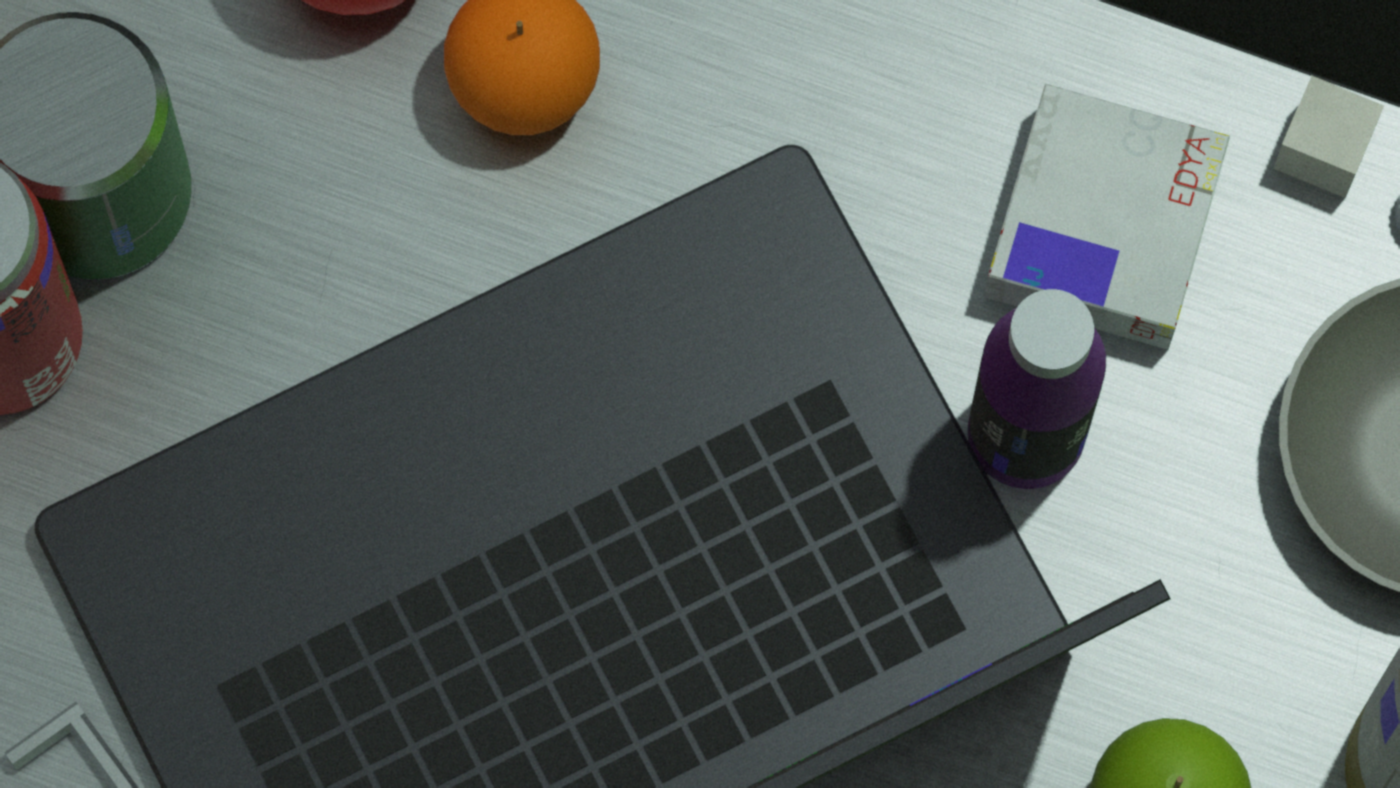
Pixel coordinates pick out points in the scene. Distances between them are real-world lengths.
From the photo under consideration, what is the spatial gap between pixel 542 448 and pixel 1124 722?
246 mm

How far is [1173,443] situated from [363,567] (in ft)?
1.039

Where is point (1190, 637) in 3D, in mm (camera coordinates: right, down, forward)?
(188, 93, 2030)

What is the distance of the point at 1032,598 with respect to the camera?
2.022 m

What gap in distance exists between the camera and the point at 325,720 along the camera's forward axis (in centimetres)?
200.6

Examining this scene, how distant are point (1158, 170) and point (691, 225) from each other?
182 mm

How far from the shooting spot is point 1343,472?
6.701 feet

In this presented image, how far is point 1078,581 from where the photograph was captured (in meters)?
2.036

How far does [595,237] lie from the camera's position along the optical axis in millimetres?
2062

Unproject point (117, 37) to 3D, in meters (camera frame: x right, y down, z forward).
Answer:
(-0.217, -0.133, 1.977)

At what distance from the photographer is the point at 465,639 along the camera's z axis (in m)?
2.015

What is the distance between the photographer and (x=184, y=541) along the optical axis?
202.6 cm

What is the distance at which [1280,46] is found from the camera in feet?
9.412

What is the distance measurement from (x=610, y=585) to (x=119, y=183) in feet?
0.797
